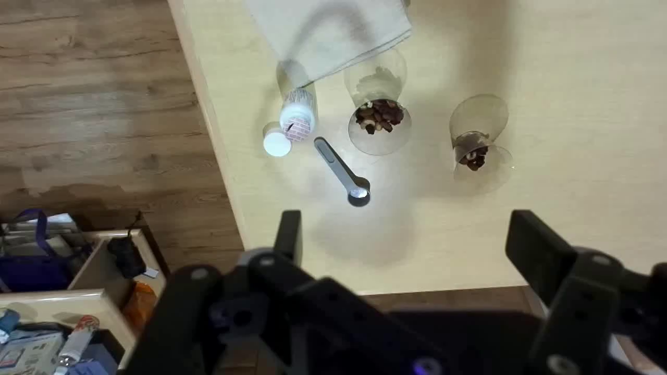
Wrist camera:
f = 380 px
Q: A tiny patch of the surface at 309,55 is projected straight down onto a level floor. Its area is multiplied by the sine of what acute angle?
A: about 86 deg
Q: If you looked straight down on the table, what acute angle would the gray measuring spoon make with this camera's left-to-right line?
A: about 61 deg
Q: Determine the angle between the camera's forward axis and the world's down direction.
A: about 36 deg
